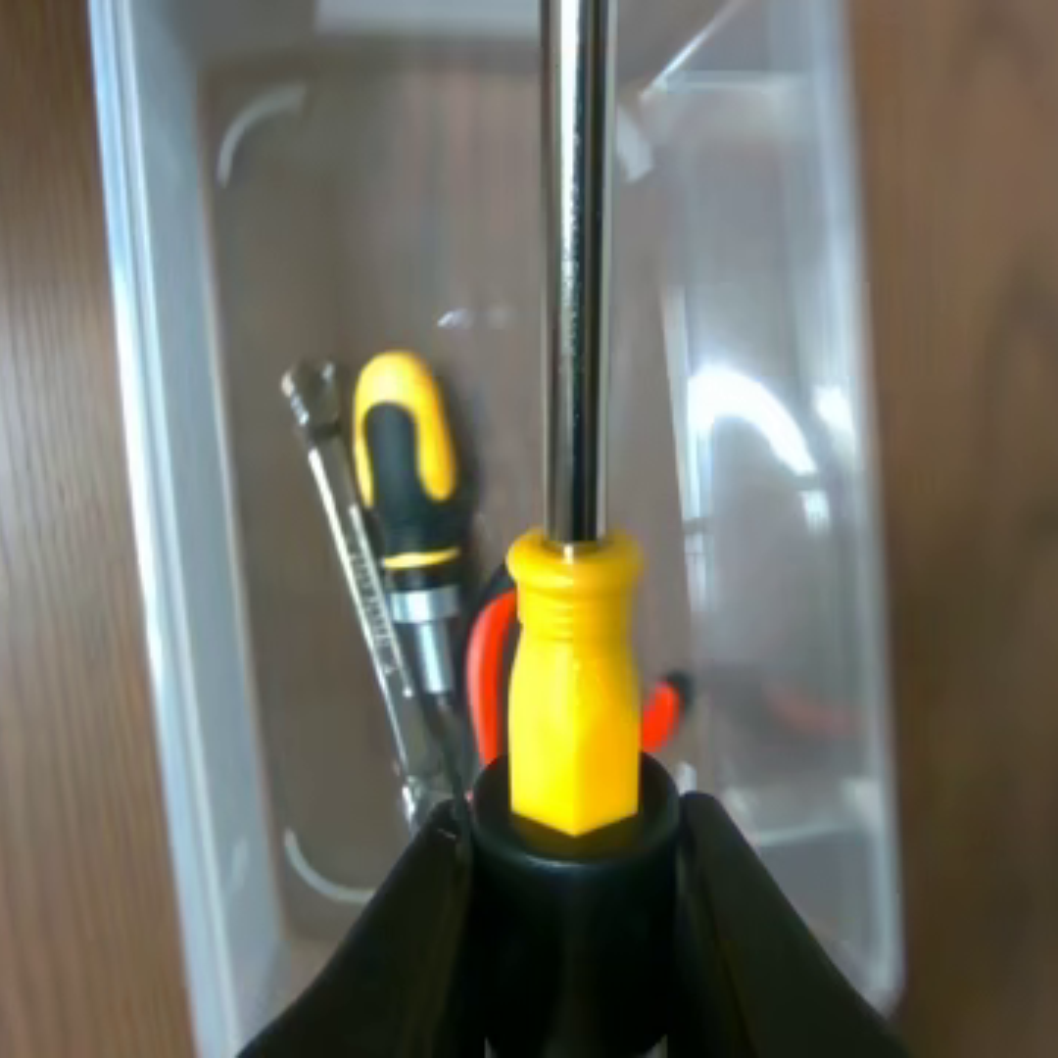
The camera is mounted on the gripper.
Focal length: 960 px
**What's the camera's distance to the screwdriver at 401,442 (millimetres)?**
297 millimetres.

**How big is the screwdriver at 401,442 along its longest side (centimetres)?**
10.1 centimetres.

